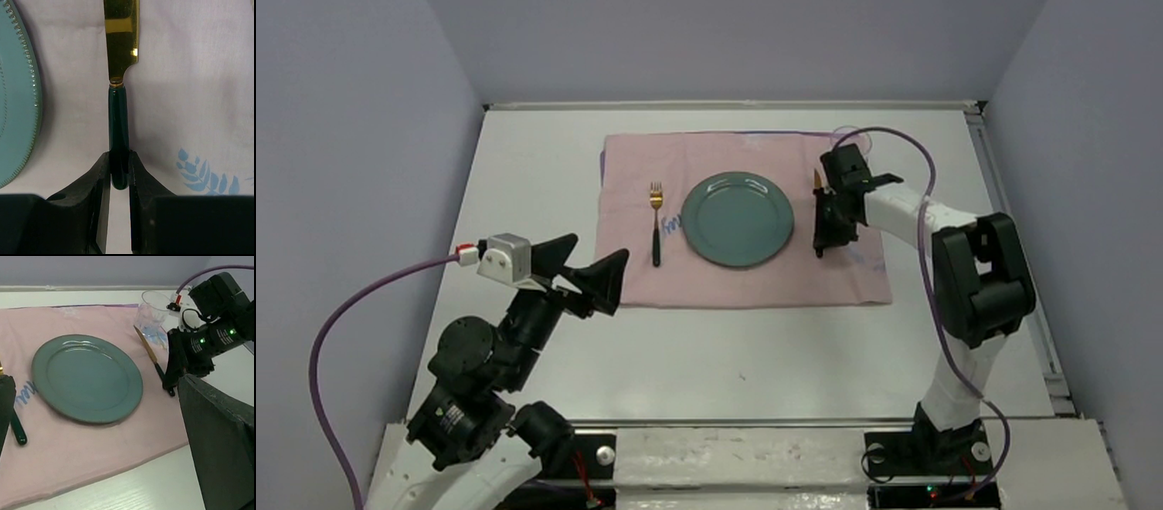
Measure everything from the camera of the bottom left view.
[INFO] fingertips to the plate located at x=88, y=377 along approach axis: 9in
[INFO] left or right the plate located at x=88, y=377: left
